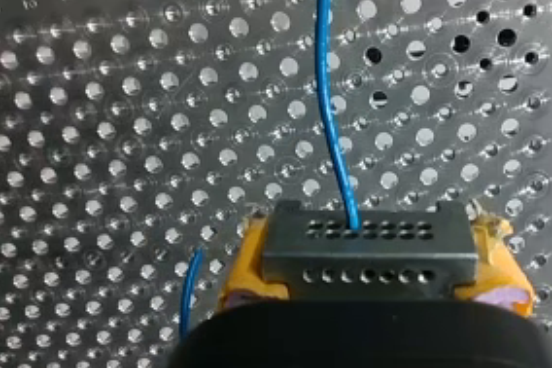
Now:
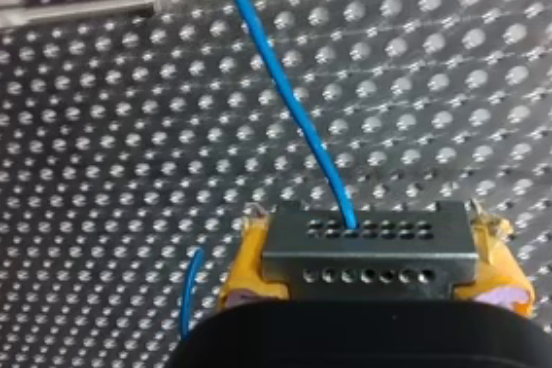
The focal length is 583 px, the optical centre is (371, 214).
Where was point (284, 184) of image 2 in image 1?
[13, 271]
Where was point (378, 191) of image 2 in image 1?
[111, 275]
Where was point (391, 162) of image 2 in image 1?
[120, 245]
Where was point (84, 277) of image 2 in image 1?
out of view
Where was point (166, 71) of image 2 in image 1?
out of view
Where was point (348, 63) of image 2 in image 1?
[60, 147]
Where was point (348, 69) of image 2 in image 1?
[61, 153]
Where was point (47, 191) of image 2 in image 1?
out of view
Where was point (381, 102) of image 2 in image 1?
[100, 185]
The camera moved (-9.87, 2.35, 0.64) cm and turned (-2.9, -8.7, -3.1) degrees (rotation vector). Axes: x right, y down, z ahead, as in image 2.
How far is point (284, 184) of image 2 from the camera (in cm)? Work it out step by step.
In image 1: (13, 271)
Lens distortion: small
Without the rotation = (13, 271) rotated by (2.9, 8.7, 3.1) degrees = (125, 222)
Disparity in x = 125 − 284 = -159 px
Pixels from centre = 125 − 371 = -246 px
Depth = (focal length × move right − pixels from centre × move ahead) / disparity = (583 × (-9.87) − (-246) × 0.64) / (-159) = (-5754.21 − (-157.44)) / (-159) = -5596.77 / (-159) = 35.2 cm
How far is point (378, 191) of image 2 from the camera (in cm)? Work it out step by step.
In image 1: (111, 275)
Lens distortion: small
Without the rotation = (111, 275) rotated by (2.9, 8.7, 3.1) degrees = (210, 232)
Disparity in x = 210 − 378 = -168 px
Pixels from centre = 210 − 371 = -161 px
Depth = (focal length × move right − pixels from centre × move ahead) / disparity = (583 × (-9.87) − (-161) × 0.64) / (-168) = (-5754.21 − (-103.04)) / (-168) = -5651.17 / (-168) = 33.6 cm
